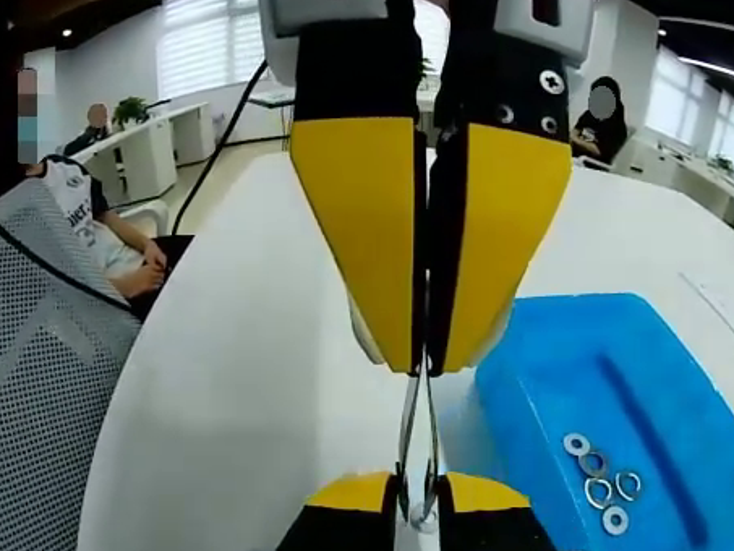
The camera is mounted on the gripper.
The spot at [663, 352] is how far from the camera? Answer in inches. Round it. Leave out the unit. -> 6
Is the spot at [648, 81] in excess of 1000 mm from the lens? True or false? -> true
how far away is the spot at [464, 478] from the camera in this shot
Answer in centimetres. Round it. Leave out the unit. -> 9
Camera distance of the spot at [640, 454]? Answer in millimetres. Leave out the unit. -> 125
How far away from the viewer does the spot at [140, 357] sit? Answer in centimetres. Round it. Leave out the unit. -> 20
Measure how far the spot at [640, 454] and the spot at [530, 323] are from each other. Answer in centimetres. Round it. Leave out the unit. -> 10
